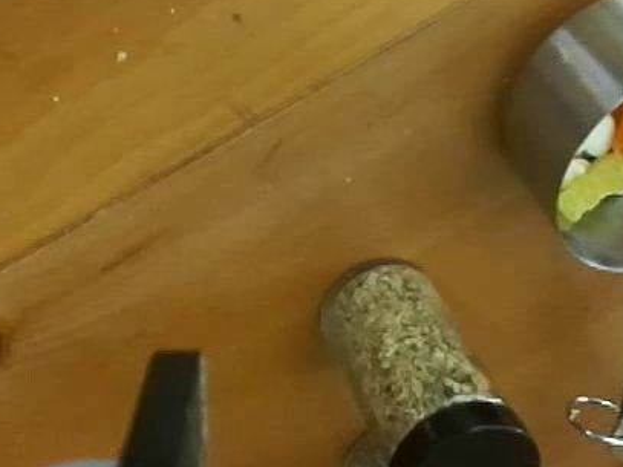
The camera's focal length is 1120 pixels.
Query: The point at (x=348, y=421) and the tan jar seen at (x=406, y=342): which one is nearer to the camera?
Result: tan jar seen at (x=406, y=342)
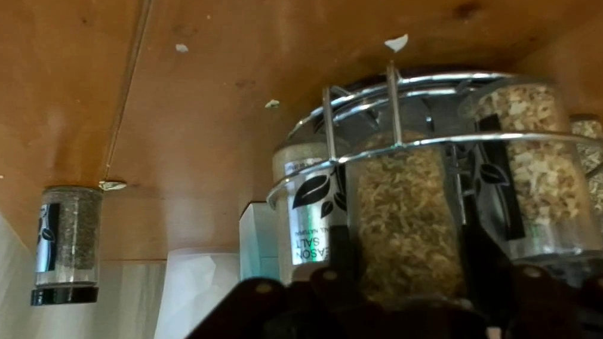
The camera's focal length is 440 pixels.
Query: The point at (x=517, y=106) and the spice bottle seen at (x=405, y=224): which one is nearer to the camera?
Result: spice bottle seen at (x=405, y=224)
